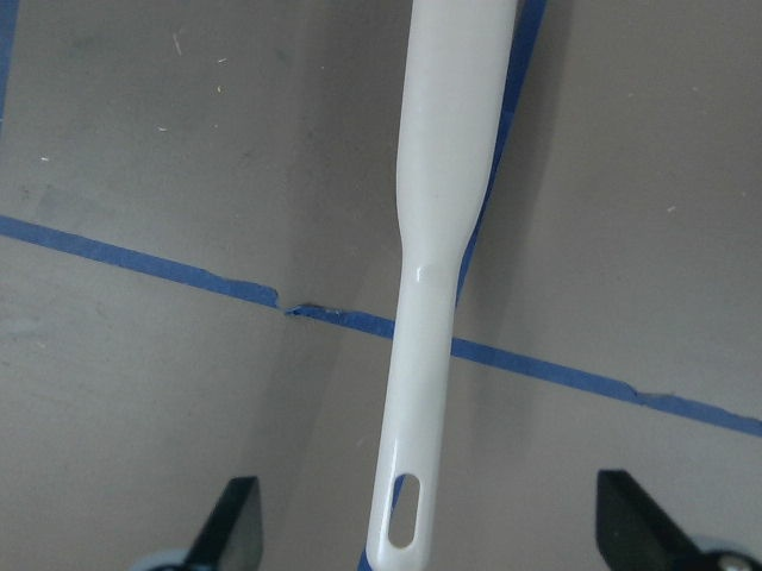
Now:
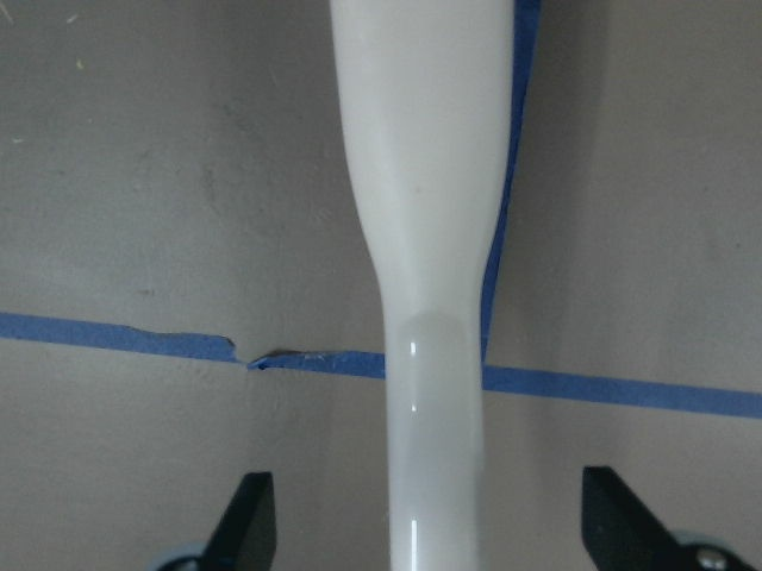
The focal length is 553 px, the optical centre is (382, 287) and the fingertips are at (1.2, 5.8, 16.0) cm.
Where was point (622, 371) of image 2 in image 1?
[538, 353]
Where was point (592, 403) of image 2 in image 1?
[516, 374]
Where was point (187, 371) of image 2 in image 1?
[240, 309]
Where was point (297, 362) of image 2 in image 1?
[319, 314]
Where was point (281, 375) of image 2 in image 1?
[307, 322]
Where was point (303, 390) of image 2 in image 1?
[319, 336]
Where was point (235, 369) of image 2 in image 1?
[274, 312]
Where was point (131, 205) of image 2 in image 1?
[230, 187]
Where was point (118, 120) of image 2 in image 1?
[235, 129]
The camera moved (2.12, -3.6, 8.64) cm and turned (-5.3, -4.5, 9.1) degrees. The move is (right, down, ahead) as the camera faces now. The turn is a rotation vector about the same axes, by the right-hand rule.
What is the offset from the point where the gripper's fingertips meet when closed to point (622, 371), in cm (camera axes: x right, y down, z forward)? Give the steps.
Match in image 1: (538, 353)
Lens distortion: small
Corrected for the turn = (538, 353) rotated by (5.3, 4.5, -9.1) degrees = (590, 273)
Parallax in y = 273 - 371 = -98 px
Pixels from centre = 273 - 287 = -14 px
Depth = (focal length · move down - pixels from centre · move ahead) / parallax = (553 · (-3.6) - (-14) · 8.64) / (-98) = (-1990.8 - (-120.96)) / (-98) = -1869.84 / (-98) = 19.1 cm
Right of the camera = (x - centre x) · depth / focal length = (622 - 382) · 19.1 / 553 = 8.3 cm
Down from the camera = (y - centre y) · depth / focal length = (371 - 287) · 19.1 / 553 = 2.9 cm
From the fingertips = (right, down, depth) - fingertips = (8.3, 2.9, 19.1) - (1.2, 5.8, 16.0) = (7.1, -2.9, 3.1) cm
Would the fingertips close on that exact spot? no
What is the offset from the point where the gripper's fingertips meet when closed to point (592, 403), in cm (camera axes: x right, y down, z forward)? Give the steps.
Match in image 1: (516, 374)
Lens distortion: small
Corrected for the turn = (516, 374) rotated by (5.3, 4.5, -9.1) degrees = (570, 298)
Parallax in y = 298 - 403 = -105 px
Pixels from centre = 298 - 287 = 11 px
Depth = (focal length · move down - pixels from centre · move ahead) / parallax = (553 · (-3.6) - 11 · 8.64) / (-105) = (-1990.8 - 95.04) / (-105) = -2085.84 / (-105) = 19.9 cm
Right of the camera = (x - centre x) · depth / focal length = (592 - 382) · 19.9 / 553 = 7.6 cm
Down from the camera = (y - centre y) · depth / focal length = (403 - 287) · 19.9 / 553 = 4.2 cm
From the fingertips = (right, down, depth) - fingertips = (7.6, 4.2, 19.9) - (1.2, 5.8, 16.0) = (6.4, -1.6, 3.9) cm
Would the fingertips close on that exact spot? no
